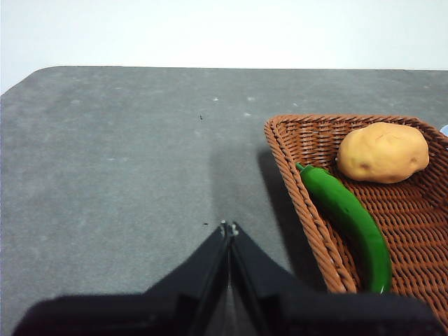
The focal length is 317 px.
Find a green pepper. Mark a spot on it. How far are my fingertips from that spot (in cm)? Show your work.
Where the fingertips would meet: pixel (232, 244), depth ≈ 12.3 cm
Green pepper: pixel (346, 221), depth ≈ 26.6 cm
Forward = object depth − fingertip depth = 26.6 − 12.3 = 14.3 cm
Right of the fingertips ≈ 9.7 cm
Down from the fingertips ≈ 1.4 cm
Straight-line distance = √(forward² + right² + down²) = √(14.3² + 9.7² + 1.4²) = 17.3 cm
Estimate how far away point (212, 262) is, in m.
0.094
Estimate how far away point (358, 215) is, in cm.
26.1
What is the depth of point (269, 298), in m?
0.067
